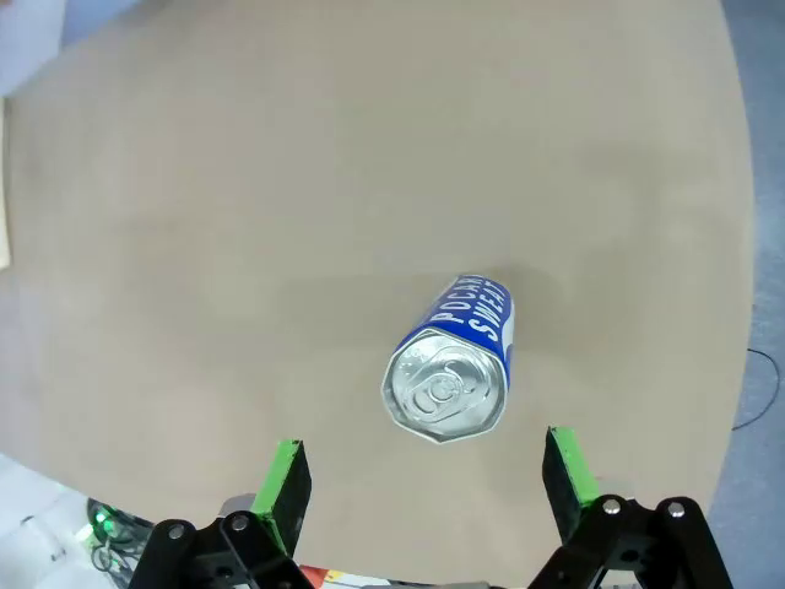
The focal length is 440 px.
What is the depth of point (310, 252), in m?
0.324
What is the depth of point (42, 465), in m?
0.527
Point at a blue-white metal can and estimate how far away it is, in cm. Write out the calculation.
Position in the image: (445, 387)
Edge pixels: (409, 334), (508, 384)
Size in pixels = sqrt((508 - 409)**2 + (384 - 334)**2) = 111 px
Physical size ~ 4.5 cm
Distance from the camera = focal length * physical size / size in pixels = 440 * 4.5 / 111 = 17.8 cm
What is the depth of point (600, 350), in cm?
28.4
